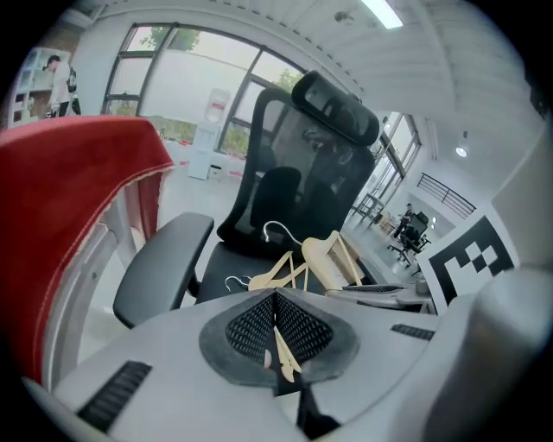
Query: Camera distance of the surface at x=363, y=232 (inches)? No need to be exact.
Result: 98 inches
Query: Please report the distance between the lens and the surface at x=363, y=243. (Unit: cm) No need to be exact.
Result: 201 centimetres
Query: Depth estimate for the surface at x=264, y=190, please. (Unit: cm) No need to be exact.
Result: 42 centimetres
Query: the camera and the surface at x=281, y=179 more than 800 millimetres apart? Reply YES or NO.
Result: NO
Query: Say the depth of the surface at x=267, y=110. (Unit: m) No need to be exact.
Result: 0.33 metres
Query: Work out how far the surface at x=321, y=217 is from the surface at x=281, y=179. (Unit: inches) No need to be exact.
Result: 9 inches
